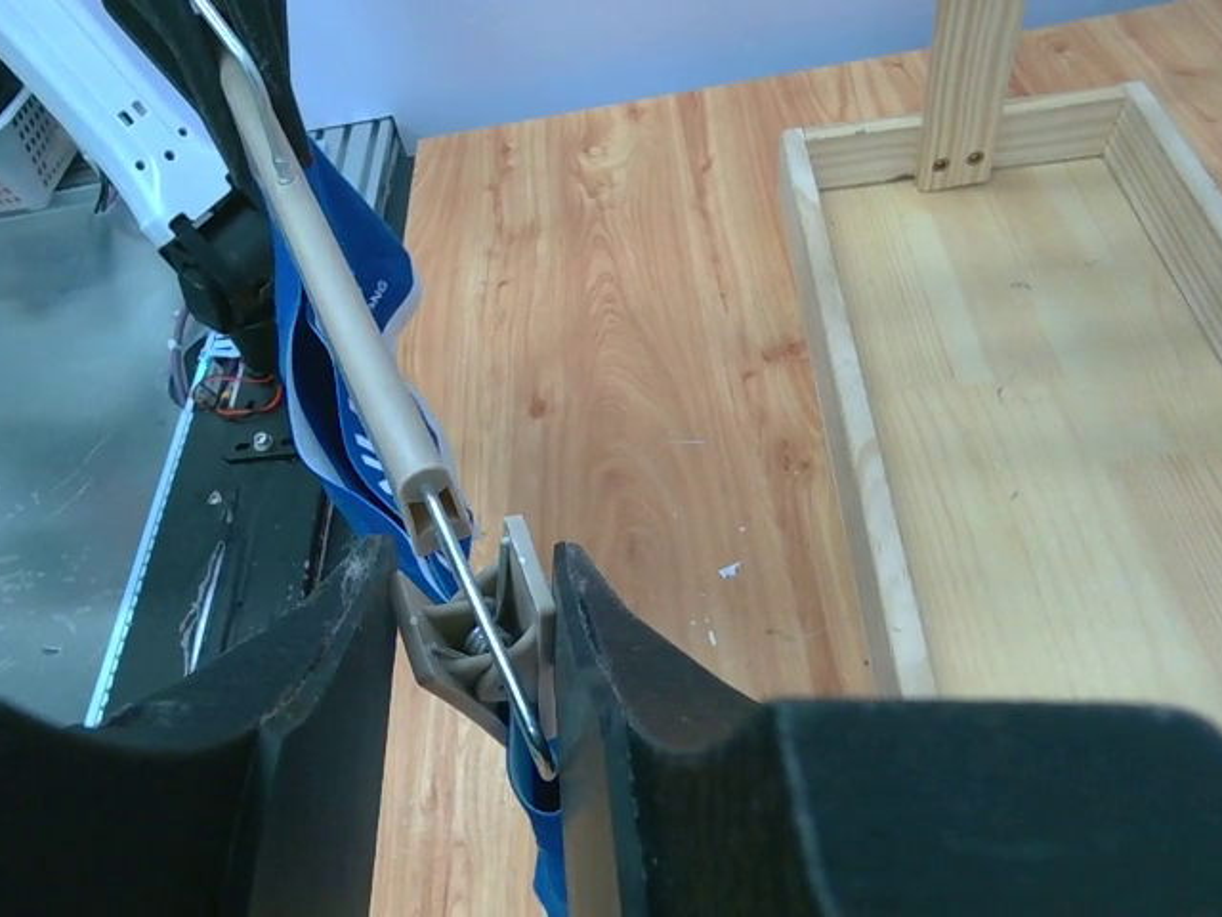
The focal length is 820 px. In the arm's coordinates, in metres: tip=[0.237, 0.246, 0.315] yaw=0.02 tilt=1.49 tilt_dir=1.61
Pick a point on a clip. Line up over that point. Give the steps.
Clip: pixel (474, 644)
Going straight down, the gripper lands at: (479, 561)
Error right in the picture: about 0.000 m
Error up in the picture: about -0.016 m
Picture right, in the arm's axes = (cos(yaw), sin(yaw)) = (cos(0.02), sin(0.02)) = (1.000, 0.020)
Picture up, in the arm's axes = (-sin(yaw), cos(yaw)) = (-0.020, 1.000)
Move = error right * picture right + error up * picture up = 0.000 * (1.000, 0.020) + (-0.016) * (-0.020, 1.000) = (0.000, -0.016) m
Goal = tip + move = (0.237, 0.246) + (0.000, -0.016) = (0.237, 0.230) m
Distance to move = sqrt(0.000^2 + (-0.016)^2) = 0.016 m
Lined up before the move (within 0.02 m)? 0.016 < 0.02, so yes
